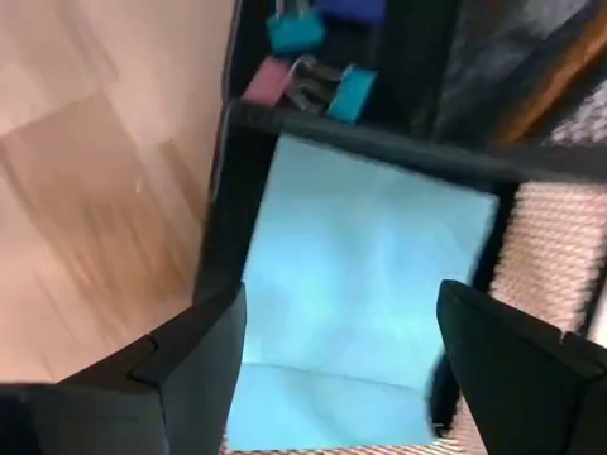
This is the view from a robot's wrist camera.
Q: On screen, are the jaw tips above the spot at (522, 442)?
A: yes
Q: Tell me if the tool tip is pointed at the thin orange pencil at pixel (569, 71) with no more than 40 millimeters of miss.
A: no
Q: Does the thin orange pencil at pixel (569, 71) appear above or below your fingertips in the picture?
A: above
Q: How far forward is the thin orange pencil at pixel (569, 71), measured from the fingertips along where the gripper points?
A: about 5.3 centimeters
